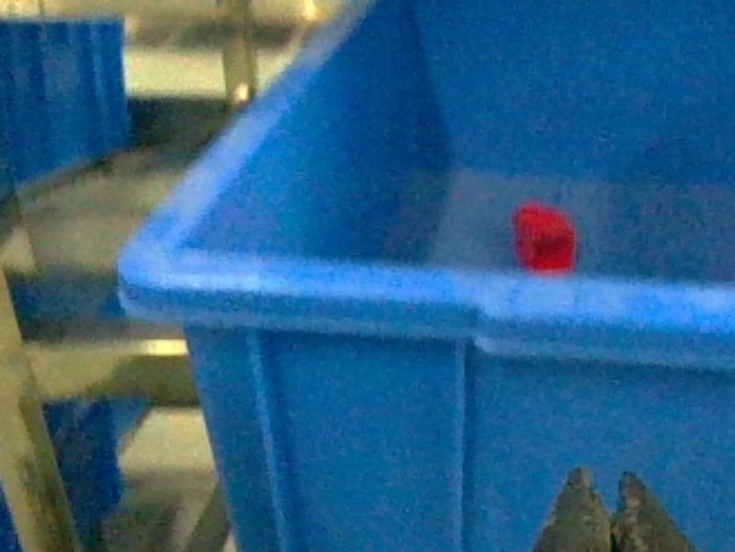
Operator: Of point column 483, row 175 and point column 376, row 535, which one is farther from the camera?
A. point column 376, row 535 B. point column 483, row 175
Robot: B
Operator: Of point column 416, row 515 and point column 476, row 329, which one is farther from the camera?
A. point column 416, row 515 B. point column 476, row 329
Robot: A
Operator: Of point column 59, row 372 and point column 374, row 356, which one is farther from the camera?
A. point column 59, row 372 B. point column 374, row 356
Robot: A
Operator: the depth at point column 318, row 88?
A. 28.3 cm B. 17.0 cm C. 10.2 cm D. 47.1 cm
Robot: D
Operator: If you measured straight from point column 376, row 535 to point column 416, row 515 with a ruler, what would you get?
Robot: 2.1 cm
